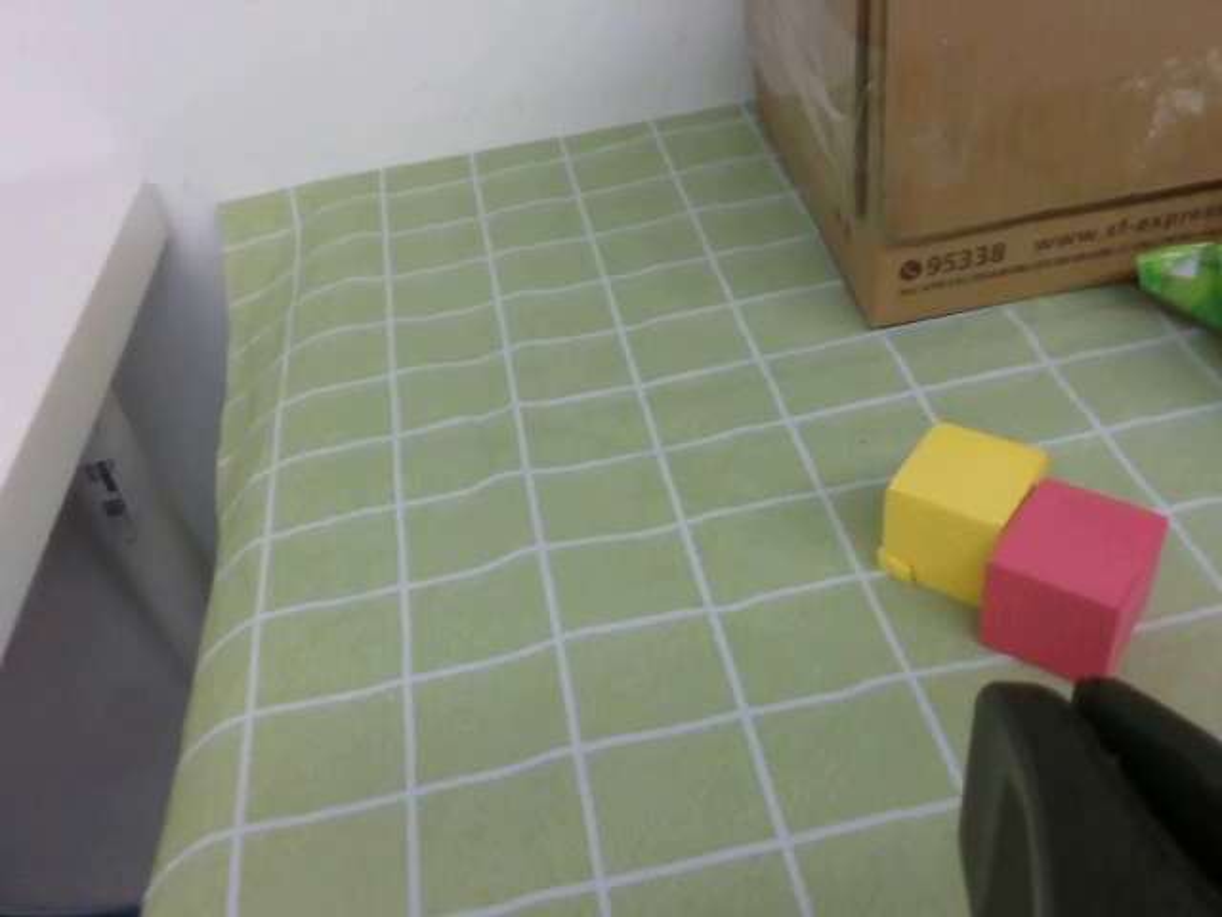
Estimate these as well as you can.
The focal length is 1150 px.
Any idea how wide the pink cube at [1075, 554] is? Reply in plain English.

A grasp on the pink cube at [1075, 554] requires a jaw opening of about 4.7 centimetres.

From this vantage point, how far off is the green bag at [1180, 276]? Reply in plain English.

The estimated depth of the green bag at [1180, 276] from the camera is 42.1 centimetres.

